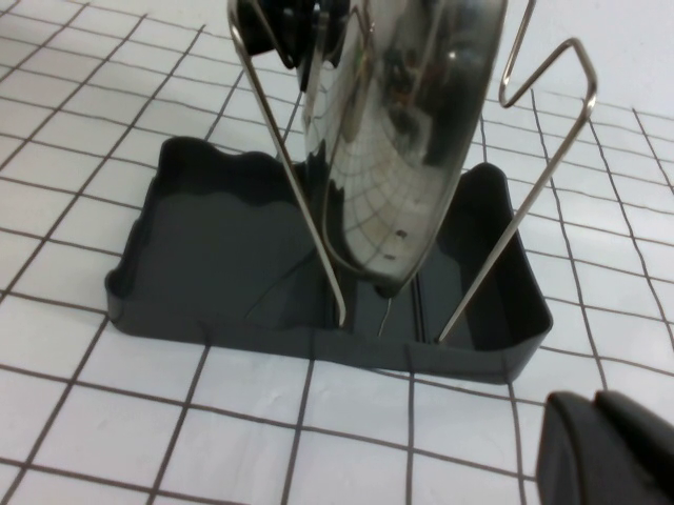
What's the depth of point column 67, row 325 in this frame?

around 29.2 cm

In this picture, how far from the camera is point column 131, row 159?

around 39.4 cm

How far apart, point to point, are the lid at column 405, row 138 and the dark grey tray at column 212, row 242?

around 19.3 cm

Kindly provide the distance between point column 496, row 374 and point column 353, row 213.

around 13.6 cm

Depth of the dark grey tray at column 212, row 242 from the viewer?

around 35.3 cm

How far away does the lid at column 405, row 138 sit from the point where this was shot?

around 18.3 cm

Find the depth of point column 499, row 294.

around 36.0 cm

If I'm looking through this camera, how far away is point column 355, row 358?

around 30.1 cm

